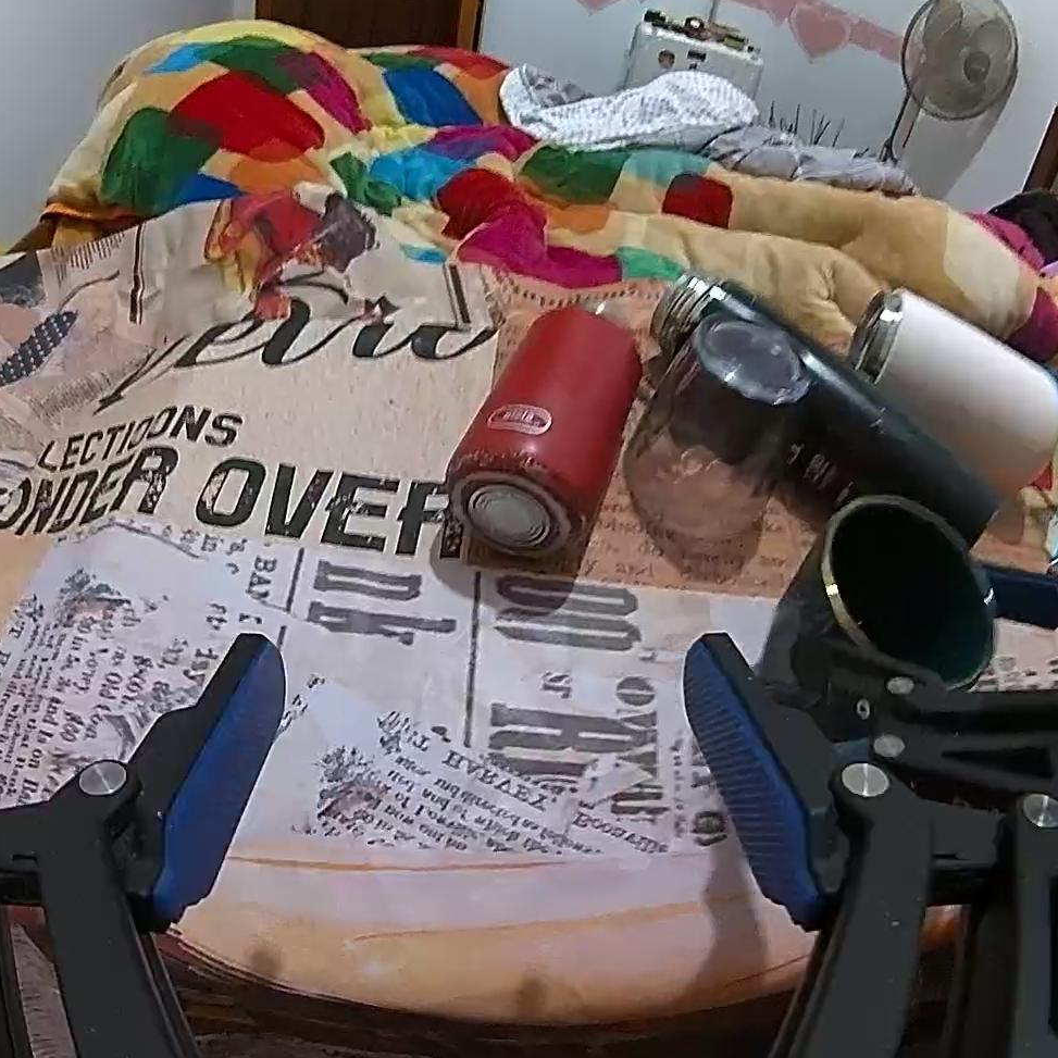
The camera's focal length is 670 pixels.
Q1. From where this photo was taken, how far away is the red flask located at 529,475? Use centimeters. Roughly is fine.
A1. The red flask located at 529,475 has a depth from the camera of 24 centimeters.

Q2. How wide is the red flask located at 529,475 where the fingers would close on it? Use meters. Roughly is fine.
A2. A grasp on the red flask located at 529,475 requires a jaw opening of about 0.06 meters.

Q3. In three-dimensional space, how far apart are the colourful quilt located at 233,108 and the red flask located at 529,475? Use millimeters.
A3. The real-world distance between the colourful quilt located at 233,108 and the red flask located at 529,475 is approximately 625 millimeters.

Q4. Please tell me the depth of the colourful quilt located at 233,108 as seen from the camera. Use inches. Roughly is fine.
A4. The colourful quilt located at 233,108 sits 24 inches from the camera.

